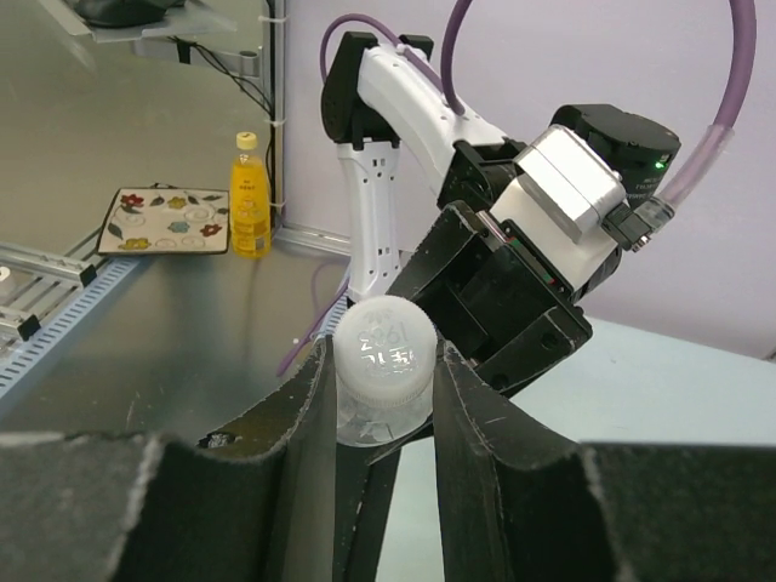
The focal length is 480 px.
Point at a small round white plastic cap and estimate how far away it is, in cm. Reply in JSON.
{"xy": [383, 336], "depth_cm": 14.2}
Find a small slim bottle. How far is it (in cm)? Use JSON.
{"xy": [249, 193], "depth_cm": 77.6}
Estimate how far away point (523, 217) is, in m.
0.23
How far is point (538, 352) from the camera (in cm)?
22.1
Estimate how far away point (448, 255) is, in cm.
24.1
